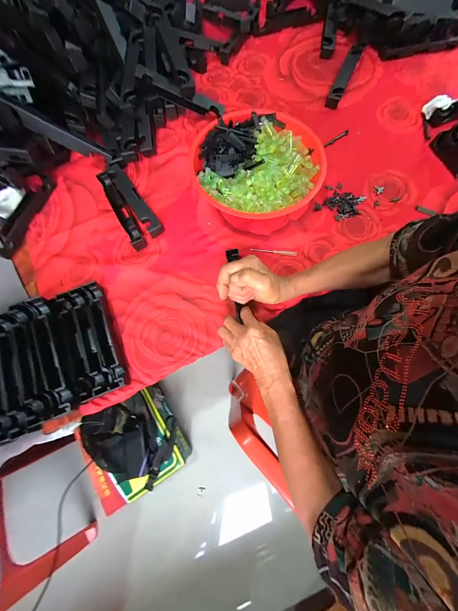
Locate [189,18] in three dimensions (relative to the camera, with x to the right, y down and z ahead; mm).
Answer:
(-99, -719, 578)

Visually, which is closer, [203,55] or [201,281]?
[201,281]

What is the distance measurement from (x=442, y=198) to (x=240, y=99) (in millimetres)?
527

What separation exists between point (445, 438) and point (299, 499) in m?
0.192

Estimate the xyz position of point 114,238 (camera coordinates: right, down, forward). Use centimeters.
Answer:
(-23.7, -13.8, 47.8)

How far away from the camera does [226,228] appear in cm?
46.6

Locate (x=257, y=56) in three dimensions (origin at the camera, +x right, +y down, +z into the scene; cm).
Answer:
(7.8, -68.9, 63.8)

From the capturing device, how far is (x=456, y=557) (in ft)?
0.445

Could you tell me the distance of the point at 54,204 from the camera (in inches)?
20.15

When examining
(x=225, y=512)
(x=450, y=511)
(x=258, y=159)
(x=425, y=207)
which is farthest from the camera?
(x=225, y=512)

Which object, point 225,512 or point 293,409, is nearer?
point 293,409

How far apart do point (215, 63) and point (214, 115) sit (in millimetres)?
196

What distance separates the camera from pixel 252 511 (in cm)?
110.2

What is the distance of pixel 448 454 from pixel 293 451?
0.580 ft

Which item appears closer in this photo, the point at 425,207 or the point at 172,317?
the point at 172,317

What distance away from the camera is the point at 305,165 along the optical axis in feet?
1.468

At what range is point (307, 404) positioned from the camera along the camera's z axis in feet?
1.265

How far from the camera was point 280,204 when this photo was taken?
421mm

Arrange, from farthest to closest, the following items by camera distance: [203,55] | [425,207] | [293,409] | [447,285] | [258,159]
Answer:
[203,55] → [425,207] → [258,159] → [293,409] → [447,285]

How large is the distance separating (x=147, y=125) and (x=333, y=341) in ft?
1.995

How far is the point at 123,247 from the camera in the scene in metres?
0.468

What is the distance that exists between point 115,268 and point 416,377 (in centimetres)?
47.3

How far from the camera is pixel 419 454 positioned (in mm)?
164
